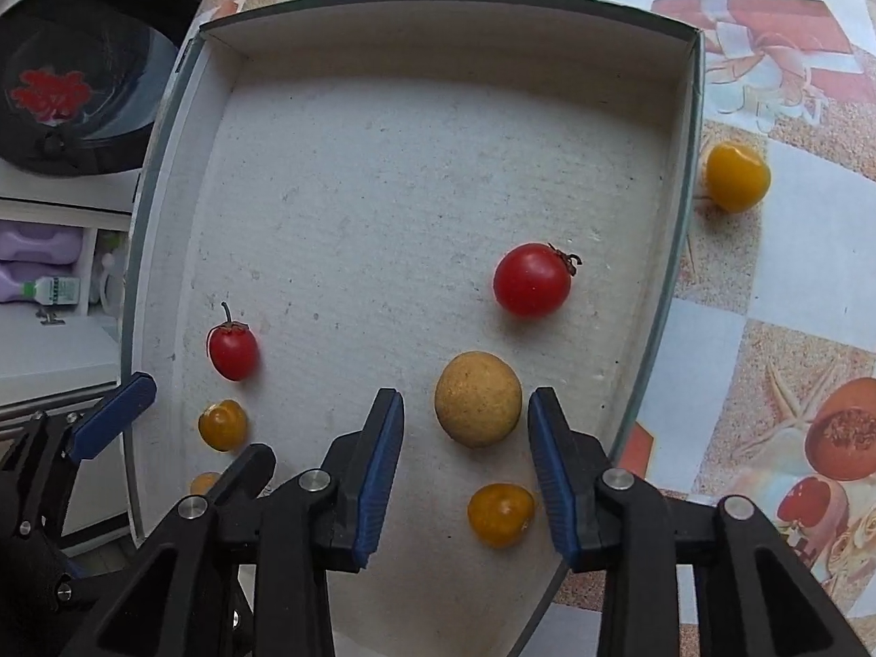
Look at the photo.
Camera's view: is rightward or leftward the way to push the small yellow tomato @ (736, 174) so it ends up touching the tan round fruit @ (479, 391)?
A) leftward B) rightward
A)
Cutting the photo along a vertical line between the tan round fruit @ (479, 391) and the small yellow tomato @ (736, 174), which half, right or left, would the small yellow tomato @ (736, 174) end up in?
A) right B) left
A)
